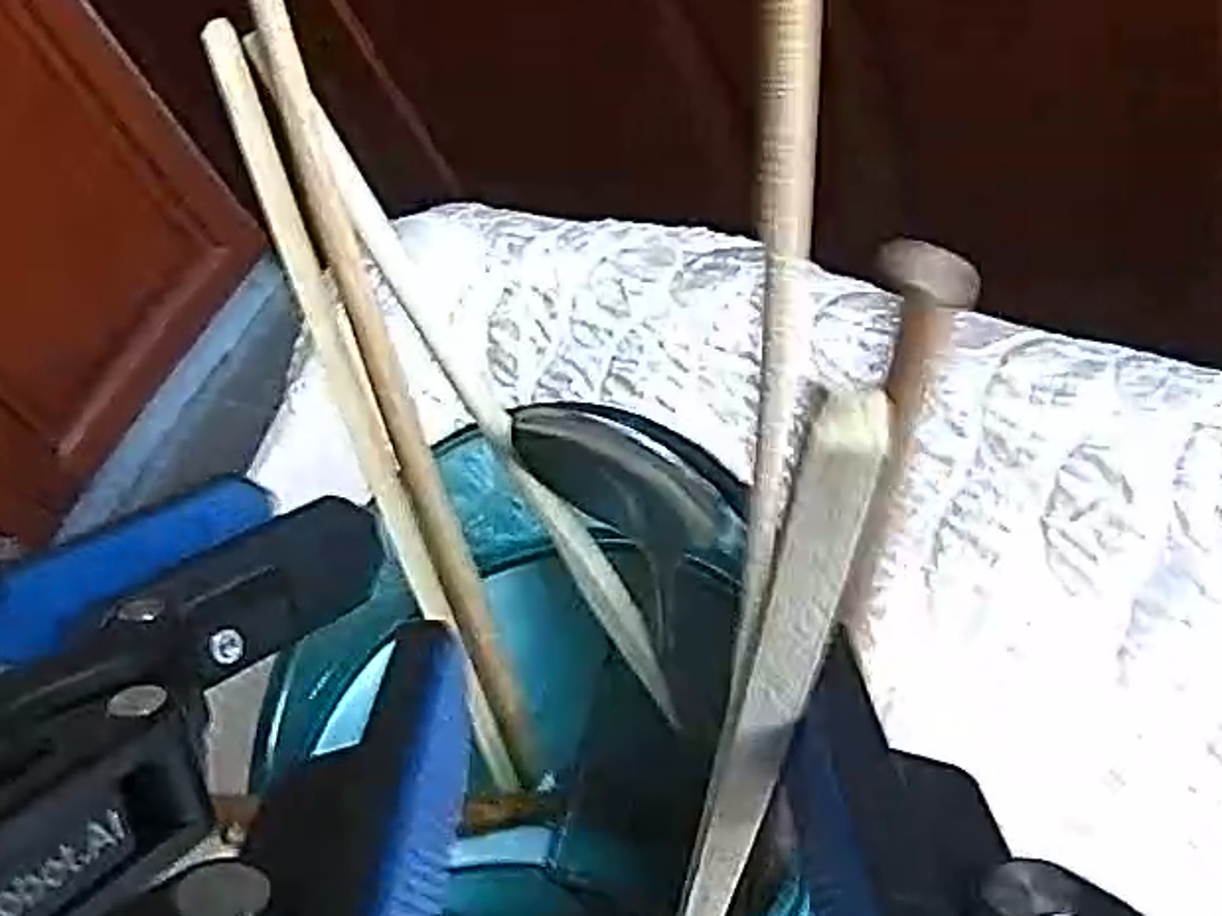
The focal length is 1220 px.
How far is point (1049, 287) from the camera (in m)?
0.884
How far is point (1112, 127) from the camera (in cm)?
73.3
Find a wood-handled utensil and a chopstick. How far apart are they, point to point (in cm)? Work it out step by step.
Wood-handled utensil: at (845, 437), depth ≈ 9.7 cm
Chopstick: at (561, 518), depth ≈ 22.9 cm
Gap across the image ≈ 3.6 cm
Depth gap = 22.9 - 9.7 = 13.2 cm
Total distance = √(gap across the image² + depth gap²) = √(3.6² + 13.2²) = 13.7 cm
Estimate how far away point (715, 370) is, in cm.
34.5
